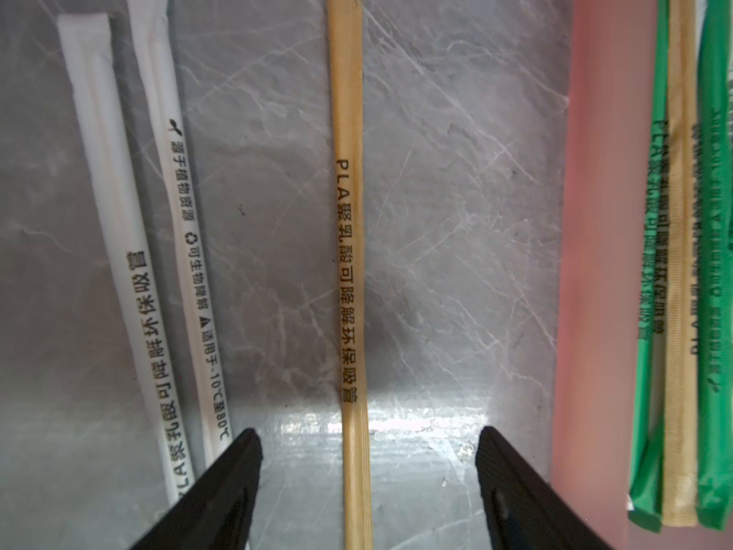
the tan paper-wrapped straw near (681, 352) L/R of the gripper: right
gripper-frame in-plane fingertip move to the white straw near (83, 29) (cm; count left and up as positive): +9.7, +10.9
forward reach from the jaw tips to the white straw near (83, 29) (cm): 6.4
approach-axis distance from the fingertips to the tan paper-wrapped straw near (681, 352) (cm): 4.1
